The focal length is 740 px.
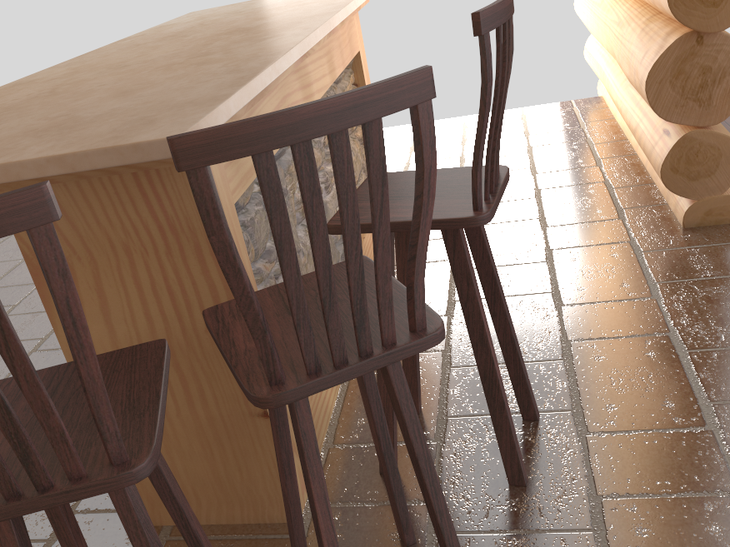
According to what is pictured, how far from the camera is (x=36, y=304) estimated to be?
4054 mm

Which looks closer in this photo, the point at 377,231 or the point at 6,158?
the point at 377,231

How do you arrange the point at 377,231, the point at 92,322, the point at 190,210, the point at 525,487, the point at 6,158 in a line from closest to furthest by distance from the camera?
1. the point at 377,231
2. the point at 6,158
3. the point at 190,210
4. the point at 92,322
5. the point at 525,487

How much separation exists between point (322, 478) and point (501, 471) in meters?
0.95

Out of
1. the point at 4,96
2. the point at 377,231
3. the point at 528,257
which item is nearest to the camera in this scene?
the point at 377,231

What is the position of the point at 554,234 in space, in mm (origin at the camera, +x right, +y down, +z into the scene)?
(928, -192, 3647)

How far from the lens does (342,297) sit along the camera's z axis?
1.52 meters

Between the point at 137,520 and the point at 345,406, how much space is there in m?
1.44

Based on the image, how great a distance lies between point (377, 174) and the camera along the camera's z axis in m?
1.12

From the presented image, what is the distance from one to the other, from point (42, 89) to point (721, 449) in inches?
91.0

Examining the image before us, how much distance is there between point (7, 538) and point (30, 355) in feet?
8.14

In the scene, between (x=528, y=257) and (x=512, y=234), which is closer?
(x=528, y=257)

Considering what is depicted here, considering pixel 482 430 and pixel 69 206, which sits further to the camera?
pixel 482 430

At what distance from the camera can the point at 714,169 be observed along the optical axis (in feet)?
10.9

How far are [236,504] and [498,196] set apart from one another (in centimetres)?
117

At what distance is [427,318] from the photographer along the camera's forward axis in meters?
1.37

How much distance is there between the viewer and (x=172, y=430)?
6.81ft

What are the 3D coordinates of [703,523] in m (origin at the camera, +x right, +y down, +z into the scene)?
(0.87, 0.64, 1.91)

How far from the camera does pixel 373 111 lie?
1.07 m

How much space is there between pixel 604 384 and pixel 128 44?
2382 mm

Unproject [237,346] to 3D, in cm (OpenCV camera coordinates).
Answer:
(-24, 14, 141)

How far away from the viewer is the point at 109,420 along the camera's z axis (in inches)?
43.2

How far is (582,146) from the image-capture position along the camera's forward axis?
4.77 meters
